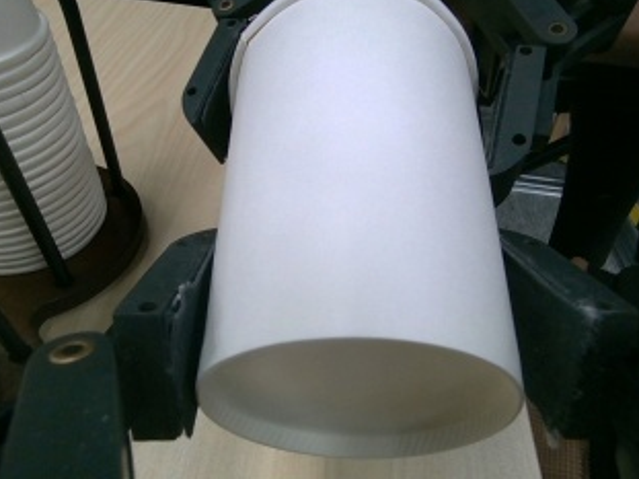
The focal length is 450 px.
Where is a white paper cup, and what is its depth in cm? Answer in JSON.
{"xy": [360, 364], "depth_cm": 6.4}
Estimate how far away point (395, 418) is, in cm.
8.2
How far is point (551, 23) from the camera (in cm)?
11.6
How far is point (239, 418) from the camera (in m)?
0.081
